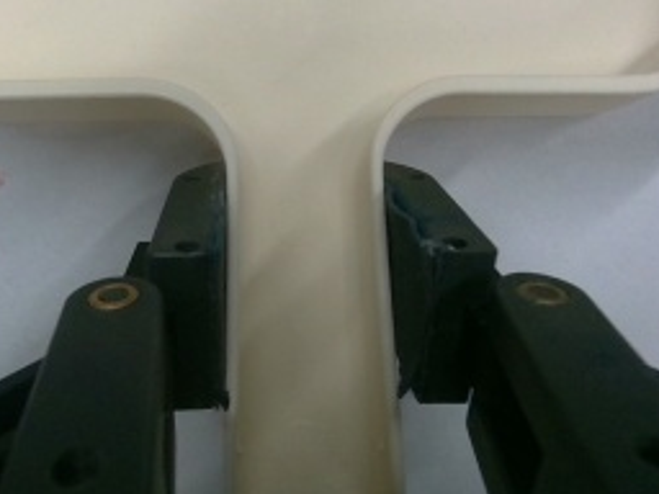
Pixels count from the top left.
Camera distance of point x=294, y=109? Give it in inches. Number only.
4.1
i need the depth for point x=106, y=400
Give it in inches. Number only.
2.1
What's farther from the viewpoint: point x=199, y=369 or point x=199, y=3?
point x=199, y=3
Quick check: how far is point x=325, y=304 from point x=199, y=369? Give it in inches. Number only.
1.2
